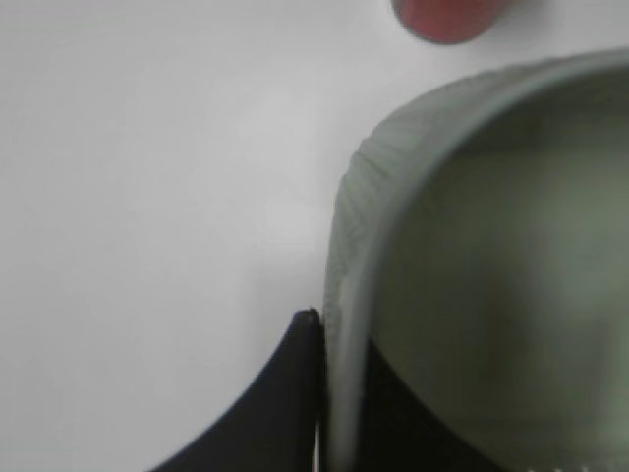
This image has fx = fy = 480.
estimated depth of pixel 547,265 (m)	0.170
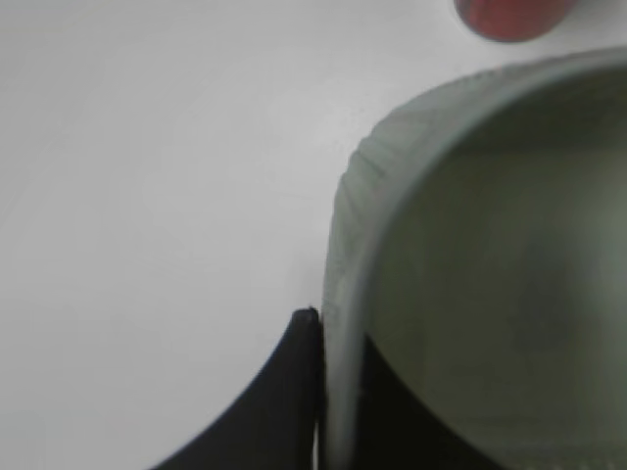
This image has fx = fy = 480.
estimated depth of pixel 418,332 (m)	0.167
